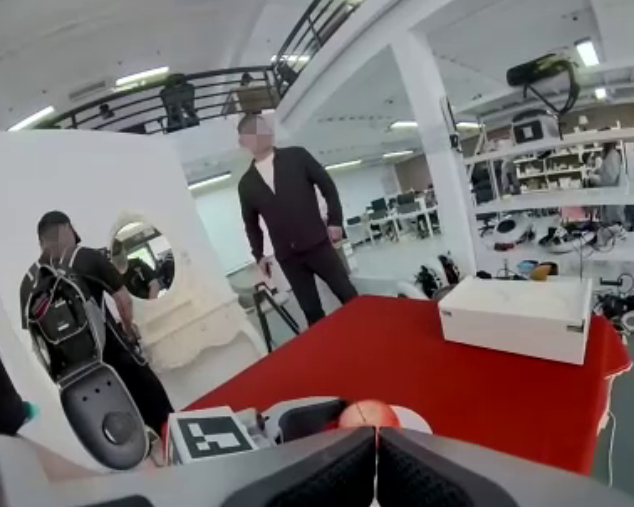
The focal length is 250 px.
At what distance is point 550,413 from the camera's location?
0.18 metres

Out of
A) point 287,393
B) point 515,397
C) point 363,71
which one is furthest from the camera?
point 363,71

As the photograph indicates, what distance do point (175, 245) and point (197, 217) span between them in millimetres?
286

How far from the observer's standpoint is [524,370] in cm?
26.2

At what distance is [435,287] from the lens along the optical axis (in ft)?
6.32

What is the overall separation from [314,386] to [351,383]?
81mm

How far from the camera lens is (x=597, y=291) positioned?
1066 mm

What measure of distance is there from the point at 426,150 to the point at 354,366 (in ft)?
7.01

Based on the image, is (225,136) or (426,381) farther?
(225,136)

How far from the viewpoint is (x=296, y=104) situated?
345.1 cm

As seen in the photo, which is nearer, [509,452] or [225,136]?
[509,452]

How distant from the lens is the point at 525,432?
0.18 m

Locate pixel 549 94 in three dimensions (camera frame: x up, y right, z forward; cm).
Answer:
(139.6, 169.2, 139.3)

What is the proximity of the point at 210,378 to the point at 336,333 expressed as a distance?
163.0 centimetres

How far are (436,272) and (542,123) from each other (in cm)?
142.8

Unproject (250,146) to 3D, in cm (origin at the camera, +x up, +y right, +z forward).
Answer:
(66.7, -42.5, 163.1)

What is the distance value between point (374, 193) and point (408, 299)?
5.85 meters

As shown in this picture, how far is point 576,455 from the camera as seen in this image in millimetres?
117

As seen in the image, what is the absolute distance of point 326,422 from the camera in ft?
0.91

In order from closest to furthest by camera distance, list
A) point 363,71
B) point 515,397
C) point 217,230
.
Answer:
point 515,397 < point 363,71 < point 217,230

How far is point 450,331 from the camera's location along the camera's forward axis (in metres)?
0.40

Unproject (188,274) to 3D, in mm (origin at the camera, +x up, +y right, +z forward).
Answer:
(-132, -984, 1947)
